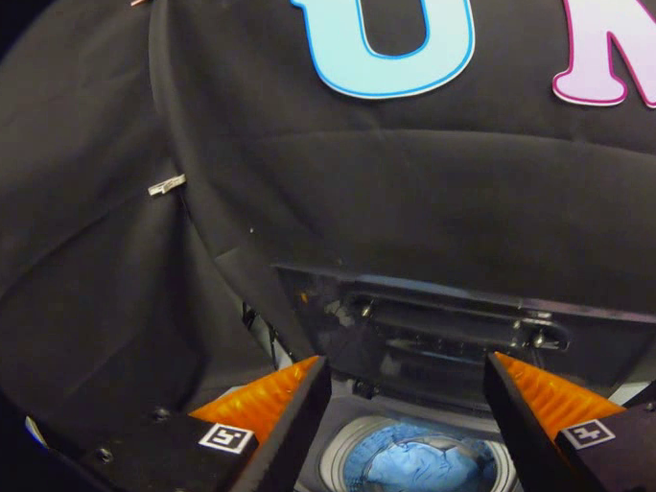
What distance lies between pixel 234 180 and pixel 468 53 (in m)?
0.629

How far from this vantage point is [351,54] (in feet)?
1.436

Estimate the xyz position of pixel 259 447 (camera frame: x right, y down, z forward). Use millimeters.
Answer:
(-27, 70, 77)

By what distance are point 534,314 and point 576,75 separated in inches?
15.47

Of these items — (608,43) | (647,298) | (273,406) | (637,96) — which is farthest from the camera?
(647,298)

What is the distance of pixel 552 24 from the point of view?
0.241 metres

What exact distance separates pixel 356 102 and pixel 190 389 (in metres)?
1.341

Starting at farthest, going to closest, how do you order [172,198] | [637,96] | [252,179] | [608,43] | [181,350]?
[181,350] > [172,198] > [252,179] > [637,96] > [608,43]

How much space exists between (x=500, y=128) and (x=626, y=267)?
1.228 feet

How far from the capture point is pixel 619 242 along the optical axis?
1.183ft

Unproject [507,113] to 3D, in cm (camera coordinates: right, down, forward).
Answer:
(25.4, -22.9, 37.0)

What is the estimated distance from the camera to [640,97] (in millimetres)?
222

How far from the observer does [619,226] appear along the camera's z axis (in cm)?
34.9

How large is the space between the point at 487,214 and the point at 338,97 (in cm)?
35.7

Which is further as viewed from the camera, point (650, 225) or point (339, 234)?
point (339, 234)

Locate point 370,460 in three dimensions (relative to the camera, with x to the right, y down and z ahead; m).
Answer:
(0.067, 0.696, 0.686)

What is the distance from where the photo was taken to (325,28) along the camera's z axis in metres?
0.427

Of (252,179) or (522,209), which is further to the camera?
(252,179)

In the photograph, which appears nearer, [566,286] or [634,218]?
[634,218]

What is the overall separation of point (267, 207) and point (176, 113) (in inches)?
16.03

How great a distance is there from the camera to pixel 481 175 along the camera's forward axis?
0.449m

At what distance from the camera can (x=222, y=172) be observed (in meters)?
0.781

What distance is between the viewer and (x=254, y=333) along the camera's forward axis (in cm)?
130.4
